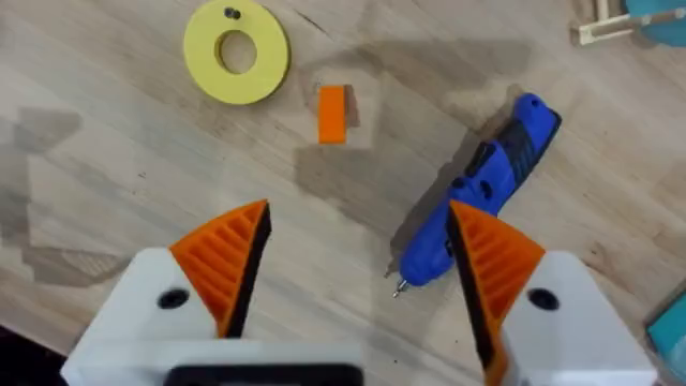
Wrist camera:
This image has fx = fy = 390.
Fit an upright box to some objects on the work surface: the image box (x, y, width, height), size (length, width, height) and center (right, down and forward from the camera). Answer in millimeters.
1. orange block: [318, 86, 28, 58], [39, 19, 88], [-8, -68, 322] mm
2. blue electric screwdriver: [393, 93, 169, 204], [211, 47, 44], [116, 6, 368] mm

